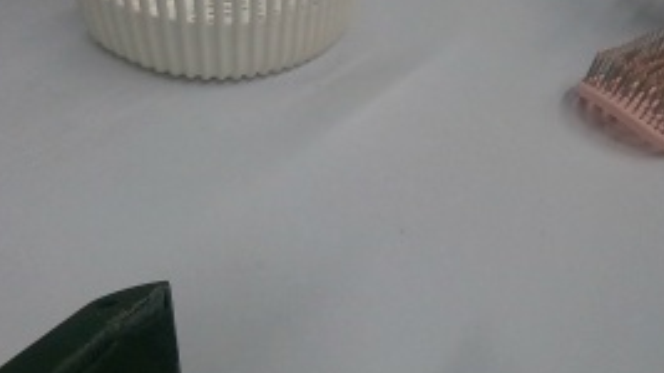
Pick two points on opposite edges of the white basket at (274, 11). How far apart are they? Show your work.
True span ≈ 12.7 cm
Opposite edges: (88, 23), (346, 23)
Span in pixels = 346 - 88 = 258 px
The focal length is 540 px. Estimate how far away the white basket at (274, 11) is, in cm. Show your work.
Depth = focal length · true span / span in pixels = 540 · 12.7 / 258 = 26.6 cm
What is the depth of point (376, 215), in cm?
22.8
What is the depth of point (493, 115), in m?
0.29
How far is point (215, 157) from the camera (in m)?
0.23
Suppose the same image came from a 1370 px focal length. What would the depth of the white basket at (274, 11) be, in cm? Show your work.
Depth = focal length · true span / span in pixels = 1370 · 12.7 / 258 = 67.4 cm
